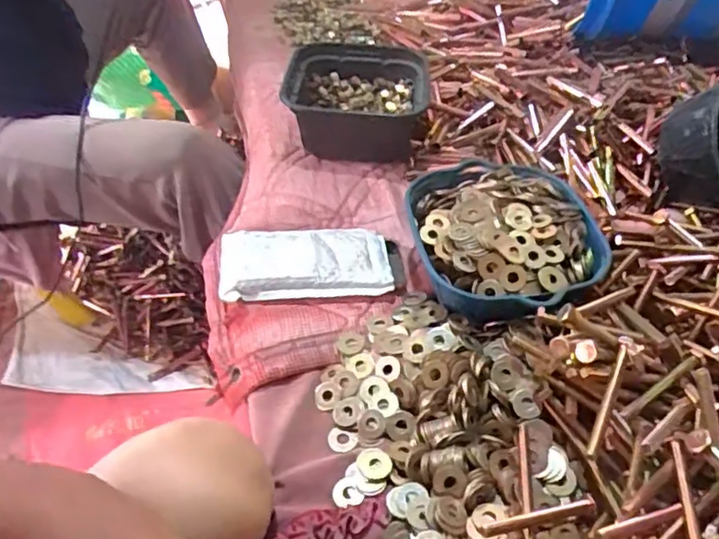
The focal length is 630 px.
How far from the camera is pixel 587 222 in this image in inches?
24.51

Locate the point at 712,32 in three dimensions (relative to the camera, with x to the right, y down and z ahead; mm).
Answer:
(514, -346, 876)

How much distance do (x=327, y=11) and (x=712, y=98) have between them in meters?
0.593

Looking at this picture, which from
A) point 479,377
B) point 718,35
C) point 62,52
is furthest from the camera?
point 62,52

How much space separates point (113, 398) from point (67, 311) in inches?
7.57

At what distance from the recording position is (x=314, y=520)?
1.505ft

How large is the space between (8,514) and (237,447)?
0.458 ft

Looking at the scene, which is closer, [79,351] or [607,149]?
[607,149]

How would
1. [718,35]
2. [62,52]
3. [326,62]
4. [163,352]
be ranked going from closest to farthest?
[326,62], [718,35], [62,52], [163,352]

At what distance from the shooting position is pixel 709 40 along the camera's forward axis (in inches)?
35.01

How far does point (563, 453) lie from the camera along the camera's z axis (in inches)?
19.30

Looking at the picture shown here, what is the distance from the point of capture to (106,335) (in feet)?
3.752

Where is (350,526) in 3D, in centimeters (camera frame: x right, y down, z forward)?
(-0.6, 18.7, 45.6)

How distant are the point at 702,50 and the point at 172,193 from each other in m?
0.802

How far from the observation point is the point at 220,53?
6.881 feet

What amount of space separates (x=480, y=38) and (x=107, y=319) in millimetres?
791

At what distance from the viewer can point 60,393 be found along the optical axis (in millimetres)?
1086

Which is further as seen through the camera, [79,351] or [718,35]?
[79,351]

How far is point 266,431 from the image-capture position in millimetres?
523

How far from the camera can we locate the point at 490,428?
19.69 inches

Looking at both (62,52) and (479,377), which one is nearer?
(479,377)

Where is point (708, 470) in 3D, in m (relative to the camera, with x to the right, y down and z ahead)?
(0.255, 0.147, 0.435)

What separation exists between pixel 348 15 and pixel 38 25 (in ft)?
1.479
